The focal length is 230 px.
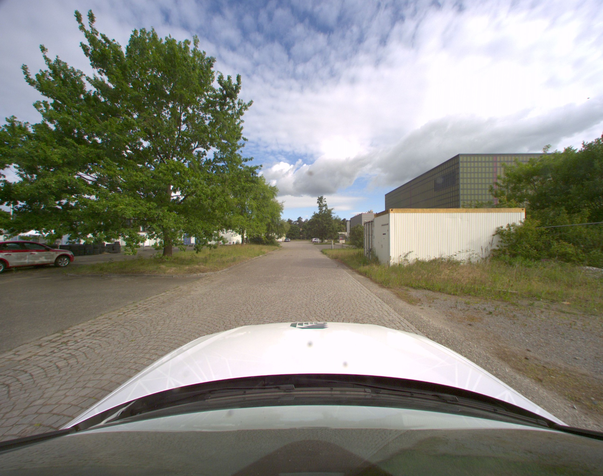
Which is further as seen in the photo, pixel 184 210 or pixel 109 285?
pixel 184 210

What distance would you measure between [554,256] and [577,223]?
1.73 meters

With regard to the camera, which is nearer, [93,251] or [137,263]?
[137,263]

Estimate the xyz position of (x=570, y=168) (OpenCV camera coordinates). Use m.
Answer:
(13.87, -3.55, 11.83)

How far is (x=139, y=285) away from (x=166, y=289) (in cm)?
123

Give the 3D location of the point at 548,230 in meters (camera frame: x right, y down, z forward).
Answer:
(11.28, -0.28, 10.48)

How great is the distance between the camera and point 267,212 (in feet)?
94.8

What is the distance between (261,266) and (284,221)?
79.5ft

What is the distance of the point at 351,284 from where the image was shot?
719 cm

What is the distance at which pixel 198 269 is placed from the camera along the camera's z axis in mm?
10319

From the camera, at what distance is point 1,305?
16.8 feet

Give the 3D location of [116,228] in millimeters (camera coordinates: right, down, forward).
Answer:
(-6688, -295, 7988)

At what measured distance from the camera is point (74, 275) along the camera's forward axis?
9.42 m

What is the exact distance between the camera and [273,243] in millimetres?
37243

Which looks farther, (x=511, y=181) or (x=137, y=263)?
(x=511, y=181)

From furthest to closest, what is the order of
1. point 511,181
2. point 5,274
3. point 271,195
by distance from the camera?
point 271,195, point 511,181, point 5,274

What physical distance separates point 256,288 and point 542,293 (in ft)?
24.6

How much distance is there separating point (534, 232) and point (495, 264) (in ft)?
10.8

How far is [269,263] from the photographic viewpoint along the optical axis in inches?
559

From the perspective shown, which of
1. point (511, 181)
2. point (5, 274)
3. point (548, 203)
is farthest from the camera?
point (511, 181)

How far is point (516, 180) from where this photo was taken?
1479 centimetres

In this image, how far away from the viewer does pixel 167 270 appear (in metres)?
9.85

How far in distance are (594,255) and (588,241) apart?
72 cm
